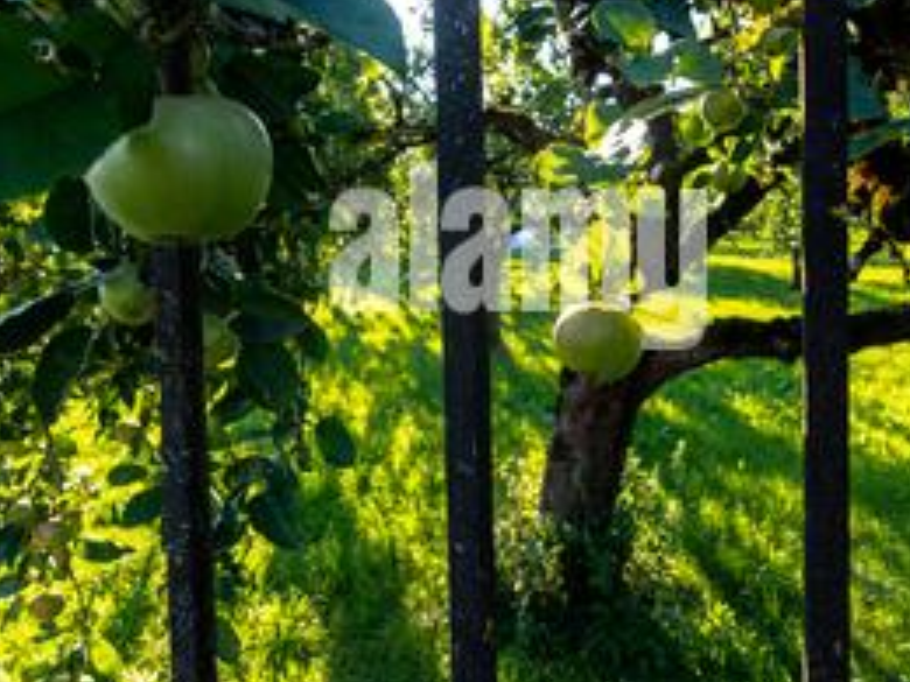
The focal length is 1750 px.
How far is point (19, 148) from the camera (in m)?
0.64
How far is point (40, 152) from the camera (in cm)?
63.9
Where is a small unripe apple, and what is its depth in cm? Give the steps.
Position in the image: (187, 173)
Edge pixels: (96, 201), (271, 145)
Apparent size = sqrt((271 - 96)^2 + (201 - 145)^2) = 184 px
Physical size ≈ 7.1 cm
Depth = focal length * physical size / apparent size = 1750 * 7.1 / 184 = 67.5 cm
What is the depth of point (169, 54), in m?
0.68
